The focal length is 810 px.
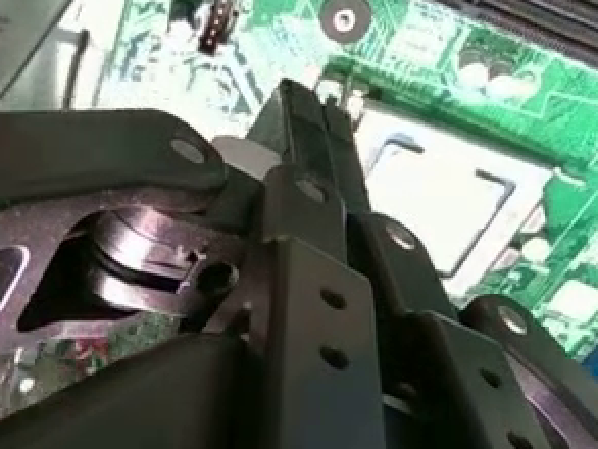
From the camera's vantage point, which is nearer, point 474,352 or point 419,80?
point 474,352

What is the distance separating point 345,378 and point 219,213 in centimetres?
4.4

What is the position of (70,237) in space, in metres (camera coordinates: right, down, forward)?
(-0.033, 0.002, 0.115)

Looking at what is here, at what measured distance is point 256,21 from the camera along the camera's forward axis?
19.4cm

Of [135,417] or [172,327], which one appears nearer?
[135,417]

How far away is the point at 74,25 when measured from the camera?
0.205 metres

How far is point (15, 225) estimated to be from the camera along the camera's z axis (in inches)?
3.63

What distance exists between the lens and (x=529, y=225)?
8.75 inches

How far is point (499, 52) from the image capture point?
7.67 inches

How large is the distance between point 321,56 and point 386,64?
16mm

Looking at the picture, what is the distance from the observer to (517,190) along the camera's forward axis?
0.213 m

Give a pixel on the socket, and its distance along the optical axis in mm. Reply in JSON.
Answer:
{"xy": [464, 194], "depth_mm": 212}

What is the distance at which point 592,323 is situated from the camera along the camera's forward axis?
24.2 centimetres

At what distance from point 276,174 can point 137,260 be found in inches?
1.07

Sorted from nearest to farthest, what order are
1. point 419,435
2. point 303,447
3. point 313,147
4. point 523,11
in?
point 303,447 < point 419,435 < point 313,147 < point 523,11

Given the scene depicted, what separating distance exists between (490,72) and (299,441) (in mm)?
141

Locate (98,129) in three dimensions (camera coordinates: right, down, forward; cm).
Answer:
(-2.8, -1.3, 11.2)

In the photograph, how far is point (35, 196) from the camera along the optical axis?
9.3 centimetres
